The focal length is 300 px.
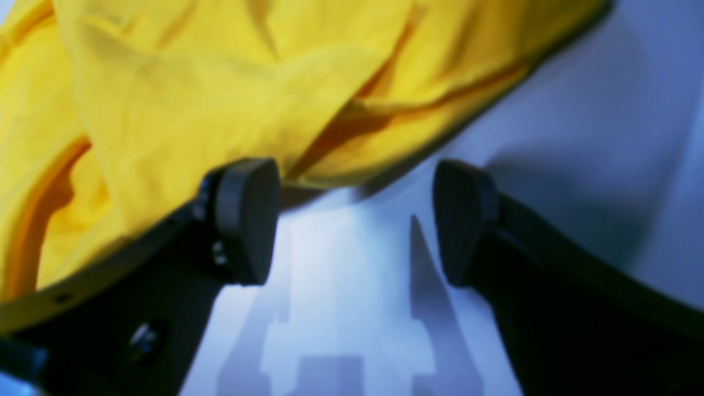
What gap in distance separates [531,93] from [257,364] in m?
0.21

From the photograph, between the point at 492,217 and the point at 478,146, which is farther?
the point at 478,146

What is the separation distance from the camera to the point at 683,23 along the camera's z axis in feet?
0.41

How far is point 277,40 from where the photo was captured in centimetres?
15.8

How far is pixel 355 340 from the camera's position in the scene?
0.17 m

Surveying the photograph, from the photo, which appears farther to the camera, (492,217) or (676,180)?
(676,180)

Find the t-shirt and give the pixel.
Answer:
(220, 99)

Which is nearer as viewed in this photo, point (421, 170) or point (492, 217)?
point (492, 217)

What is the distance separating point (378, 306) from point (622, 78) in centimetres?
15.8

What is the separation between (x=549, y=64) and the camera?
0.457 ft

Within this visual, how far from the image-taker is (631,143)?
132 mm

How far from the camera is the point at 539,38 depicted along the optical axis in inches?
5.22

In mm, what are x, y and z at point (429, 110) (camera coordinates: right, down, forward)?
(36, -41, 141)

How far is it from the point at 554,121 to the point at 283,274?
0.527ft

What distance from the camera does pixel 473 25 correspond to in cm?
12.9

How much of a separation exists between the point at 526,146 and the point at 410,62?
0.219 ft

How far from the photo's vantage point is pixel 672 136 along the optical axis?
0.421 feet

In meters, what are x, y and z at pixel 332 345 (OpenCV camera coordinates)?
(-0.012, 0.083, 0.171)
